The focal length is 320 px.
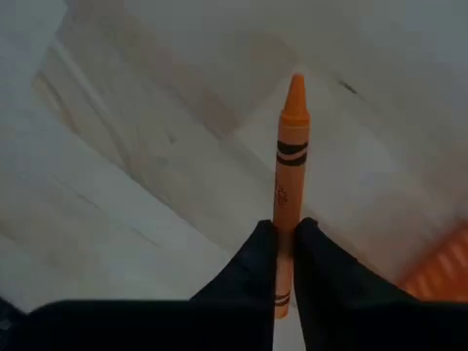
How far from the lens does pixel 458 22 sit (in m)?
0.10

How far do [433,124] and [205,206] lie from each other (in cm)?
10.0

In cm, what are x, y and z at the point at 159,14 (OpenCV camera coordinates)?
(-2.7, -5.8, 11.5)

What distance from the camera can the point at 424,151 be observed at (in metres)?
0.12

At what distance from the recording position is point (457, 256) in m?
0.13

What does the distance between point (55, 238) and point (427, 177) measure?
0.19 m

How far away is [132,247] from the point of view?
173mm

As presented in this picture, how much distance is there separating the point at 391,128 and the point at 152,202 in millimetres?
110

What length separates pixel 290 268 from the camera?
0.10m

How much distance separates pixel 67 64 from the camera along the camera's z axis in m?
0.13

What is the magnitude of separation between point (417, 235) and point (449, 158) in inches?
1.48

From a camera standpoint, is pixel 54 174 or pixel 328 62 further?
pixel 54 174

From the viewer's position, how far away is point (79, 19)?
0.12m

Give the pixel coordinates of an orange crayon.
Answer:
(290, 127)

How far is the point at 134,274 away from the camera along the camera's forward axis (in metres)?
0.18

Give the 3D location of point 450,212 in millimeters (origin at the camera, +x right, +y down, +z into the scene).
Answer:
(91, 15, 127)

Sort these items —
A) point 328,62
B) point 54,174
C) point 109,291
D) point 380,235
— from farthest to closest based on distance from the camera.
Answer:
point 109,291, point 54,174, point 380,235, point 328,62

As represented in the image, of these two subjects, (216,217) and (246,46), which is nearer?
(246,46)
